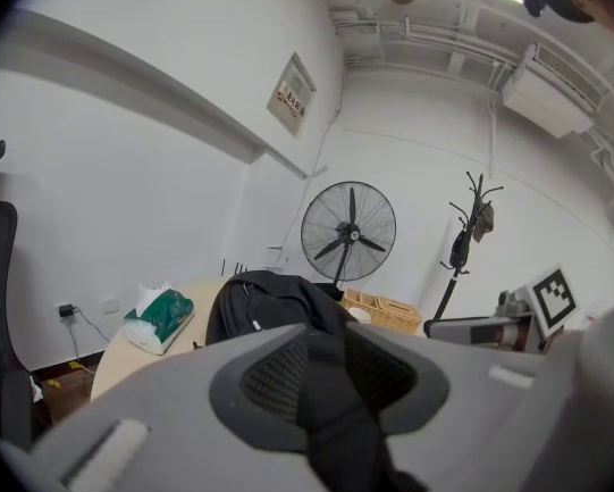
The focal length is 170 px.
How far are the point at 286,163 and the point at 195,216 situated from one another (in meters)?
0.862

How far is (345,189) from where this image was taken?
1.164m

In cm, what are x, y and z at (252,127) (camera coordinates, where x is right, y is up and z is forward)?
(-34.8, 72.7, 91.1)

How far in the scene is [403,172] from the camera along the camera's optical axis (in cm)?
143.2

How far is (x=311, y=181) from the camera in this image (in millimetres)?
1772

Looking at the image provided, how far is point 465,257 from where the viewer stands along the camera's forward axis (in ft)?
2.970

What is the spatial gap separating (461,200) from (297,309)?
1788mm

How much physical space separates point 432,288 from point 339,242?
105.0 cm

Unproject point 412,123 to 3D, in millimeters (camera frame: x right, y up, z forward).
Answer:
(1092, 1297, 1360)

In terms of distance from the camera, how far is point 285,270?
1.817 meters

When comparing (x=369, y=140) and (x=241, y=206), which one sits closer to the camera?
(x=241, y=206)

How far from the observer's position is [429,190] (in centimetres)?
134.6

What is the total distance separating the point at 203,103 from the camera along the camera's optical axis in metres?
0.642

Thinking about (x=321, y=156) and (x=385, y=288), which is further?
(x=321, y=156)

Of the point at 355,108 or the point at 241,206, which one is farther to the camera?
the point at 355,108

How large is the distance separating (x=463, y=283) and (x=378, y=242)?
96.3 centimetres

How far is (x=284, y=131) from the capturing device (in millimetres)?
1165
